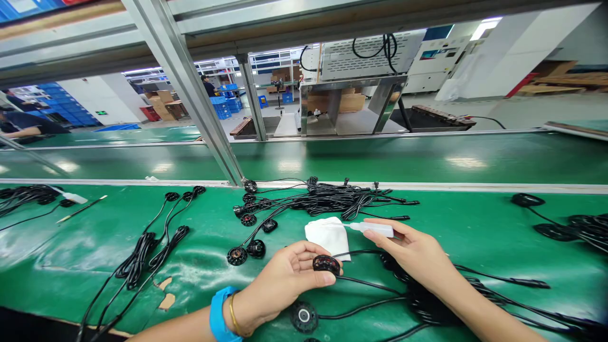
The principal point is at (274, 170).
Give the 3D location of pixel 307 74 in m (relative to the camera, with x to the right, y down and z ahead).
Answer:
(0.193, -0.743, 0.867)

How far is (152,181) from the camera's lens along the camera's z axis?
23.79 inches

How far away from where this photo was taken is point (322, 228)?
33.5 cm

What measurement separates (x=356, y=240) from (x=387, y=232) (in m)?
0.089

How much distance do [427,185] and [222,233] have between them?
23.96 inches

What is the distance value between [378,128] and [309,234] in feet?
2.515

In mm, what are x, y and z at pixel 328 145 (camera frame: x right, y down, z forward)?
(304, -191, 838)

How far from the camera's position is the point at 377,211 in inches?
14.76

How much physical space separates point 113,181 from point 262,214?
725mm

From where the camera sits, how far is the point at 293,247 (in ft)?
0.797

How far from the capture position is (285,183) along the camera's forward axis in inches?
19.38

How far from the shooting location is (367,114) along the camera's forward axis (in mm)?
1087

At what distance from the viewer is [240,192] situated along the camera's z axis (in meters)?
0.497

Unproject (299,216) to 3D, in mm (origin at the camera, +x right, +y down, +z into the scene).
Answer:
(68, 162, 400)

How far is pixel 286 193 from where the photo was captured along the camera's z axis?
461 millimetres

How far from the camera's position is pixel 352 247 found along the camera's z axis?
0.299m

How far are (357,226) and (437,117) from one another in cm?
120.9
